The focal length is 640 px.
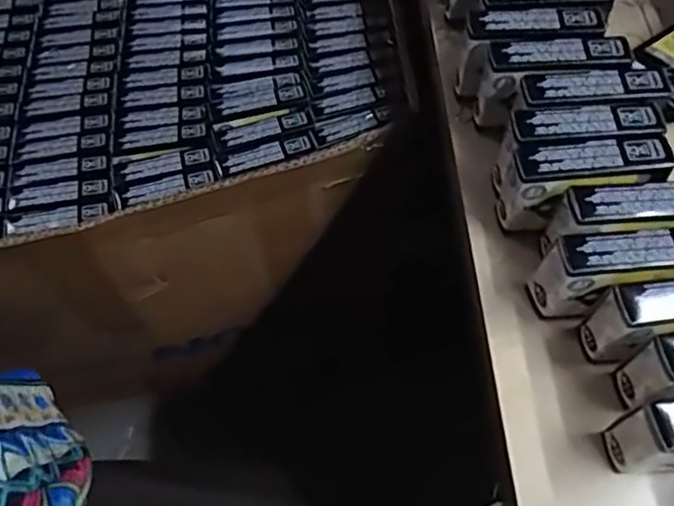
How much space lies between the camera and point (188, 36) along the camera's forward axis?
0.517 meters

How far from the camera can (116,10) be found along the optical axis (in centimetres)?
53.8

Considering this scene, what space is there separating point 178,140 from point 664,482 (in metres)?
0.357

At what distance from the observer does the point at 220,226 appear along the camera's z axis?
47.4 cm

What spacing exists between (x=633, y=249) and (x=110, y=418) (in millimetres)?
837

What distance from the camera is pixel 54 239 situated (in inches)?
16.25

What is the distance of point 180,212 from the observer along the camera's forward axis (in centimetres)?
43.7

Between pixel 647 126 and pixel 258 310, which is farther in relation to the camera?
pixel 258 310

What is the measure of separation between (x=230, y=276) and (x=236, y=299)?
48 millimetres

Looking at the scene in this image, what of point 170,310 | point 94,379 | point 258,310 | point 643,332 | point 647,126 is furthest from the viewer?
point 94,379

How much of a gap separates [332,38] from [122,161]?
0.189 meters

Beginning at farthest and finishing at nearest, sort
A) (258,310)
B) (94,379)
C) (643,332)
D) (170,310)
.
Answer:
(94,379) → (258,310) → (170,310) → (643,332)

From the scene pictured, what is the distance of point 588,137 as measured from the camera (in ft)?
1.019

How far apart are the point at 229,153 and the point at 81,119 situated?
0.121 m

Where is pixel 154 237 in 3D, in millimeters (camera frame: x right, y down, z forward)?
(-132, -11, 459)

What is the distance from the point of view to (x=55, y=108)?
1.562ft

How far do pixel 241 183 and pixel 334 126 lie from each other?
0.080m

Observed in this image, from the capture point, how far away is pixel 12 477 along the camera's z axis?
326 mm

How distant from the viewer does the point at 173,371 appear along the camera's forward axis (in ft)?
2.469

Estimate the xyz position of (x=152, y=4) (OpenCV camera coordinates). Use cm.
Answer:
(-16.0, -21.6, 54.0)

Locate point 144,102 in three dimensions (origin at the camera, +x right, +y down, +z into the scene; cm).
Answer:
(-14.6, -11.4, 47.5)

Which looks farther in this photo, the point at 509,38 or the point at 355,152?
the point at 355,152

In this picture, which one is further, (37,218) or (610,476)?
(37,218)
